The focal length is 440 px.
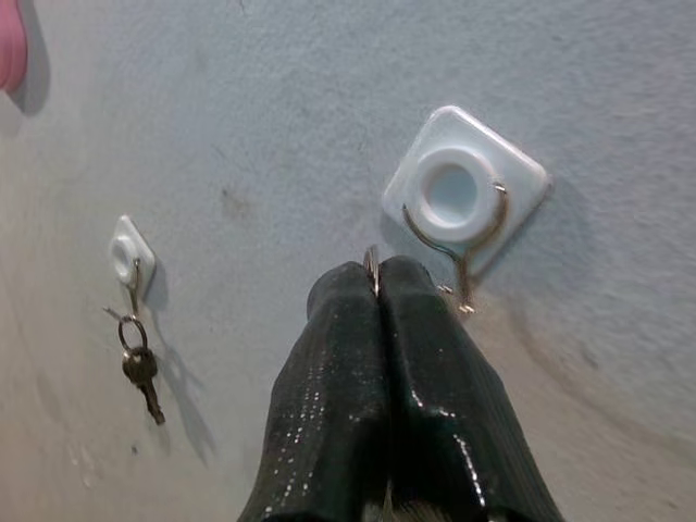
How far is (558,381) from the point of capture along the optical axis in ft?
0.425

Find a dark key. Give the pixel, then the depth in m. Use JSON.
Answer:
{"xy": [141, 373], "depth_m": 0.278}

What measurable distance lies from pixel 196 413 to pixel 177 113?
0.178 meters

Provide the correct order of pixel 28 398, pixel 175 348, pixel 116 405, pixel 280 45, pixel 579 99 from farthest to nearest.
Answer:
pixel 28 398 → pixel 116 405 → pixel 175 348 → pixel 280 45 → pixel 579 99

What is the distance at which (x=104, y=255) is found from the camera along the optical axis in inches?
12.00

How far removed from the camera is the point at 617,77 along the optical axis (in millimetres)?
106

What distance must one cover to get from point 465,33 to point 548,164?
0.045 meters

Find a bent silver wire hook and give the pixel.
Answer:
(464, 278)

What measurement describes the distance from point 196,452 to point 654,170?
0.287 meters

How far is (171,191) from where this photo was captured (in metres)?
0.238

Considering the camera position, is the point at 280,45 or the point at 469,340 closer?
the point at 469,340

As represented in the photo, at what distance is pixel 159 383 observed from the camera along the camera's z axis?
0.294 metres

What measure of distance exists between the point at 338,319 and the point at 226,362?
0.612 feet

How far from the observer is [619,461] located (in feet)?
0.404

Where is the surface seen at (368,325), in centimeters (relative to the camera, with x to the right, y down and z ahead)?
(0.4, 1.1, 7.1)

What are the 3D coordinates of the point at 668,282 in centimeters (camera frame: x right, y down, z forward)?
(8.0, 0.6, 10.8)

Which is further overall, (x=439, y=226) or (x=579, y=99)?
(x=439, y=226)

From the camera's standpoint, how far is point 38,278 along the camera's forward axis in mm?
402

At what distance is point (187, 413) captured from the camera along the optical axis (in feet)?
0.916
